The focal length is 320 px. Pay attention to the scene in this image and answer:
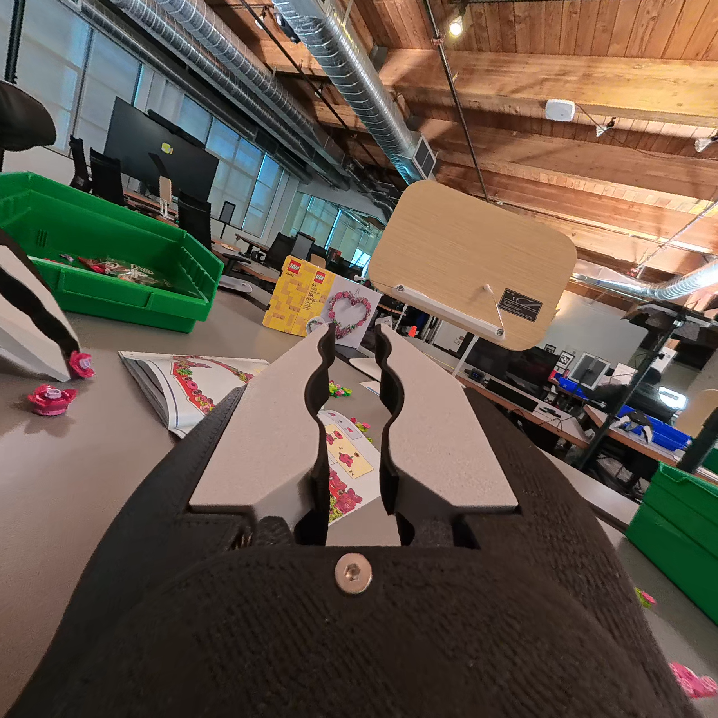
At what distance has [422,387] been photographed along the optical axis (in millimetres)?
96

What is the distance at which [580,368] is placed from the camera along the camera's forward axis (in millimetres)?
3159

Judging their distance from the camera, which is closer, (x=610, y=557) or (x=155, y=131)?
(x=610, y=557)

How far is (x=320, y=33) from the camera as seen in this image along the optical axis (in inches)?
101.19

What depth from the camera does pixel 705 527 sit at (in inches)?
12.74

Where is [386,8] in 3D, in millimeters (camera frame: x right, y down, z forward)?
(276, -3534, 3128)

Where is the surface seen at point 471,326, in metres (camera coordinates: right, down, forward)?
(0.200, -0.058, 0.558)

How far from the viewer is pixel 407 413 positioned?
8.7 centimetres

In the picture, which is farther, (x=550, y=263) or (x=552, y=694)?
(x=550, y=263)

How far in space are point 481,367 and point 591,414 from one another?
114.1cm

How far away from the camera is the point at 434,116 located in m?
4.579

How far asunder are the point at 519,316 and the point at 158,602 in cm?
62.2

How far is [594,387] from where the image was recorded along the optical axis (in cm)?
311.0

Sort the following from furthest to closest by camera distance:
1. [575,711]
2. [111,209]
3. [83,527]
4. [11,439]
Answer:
[111,209]
[11,439]
[83,527]
[575,711]

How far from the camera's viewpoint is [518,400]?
5.377 feet

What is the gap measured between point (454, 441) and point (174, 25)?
6.396 metres

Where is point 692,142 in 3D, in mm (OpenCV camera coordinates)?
(3332, -2159, 3146)

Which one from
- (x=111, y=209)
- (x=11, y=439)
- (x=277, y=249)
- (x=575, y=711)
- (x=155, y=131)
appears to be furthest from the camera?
(x=155, y=131)

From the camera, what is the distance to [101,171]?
108.09 inches

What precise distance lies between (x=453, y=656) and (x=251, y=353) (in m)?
0.433

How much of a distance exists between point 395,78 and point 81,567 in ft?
15.903

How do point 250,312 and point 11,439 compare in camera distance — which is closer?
point 11,439

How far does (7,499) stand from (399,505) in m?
0.190
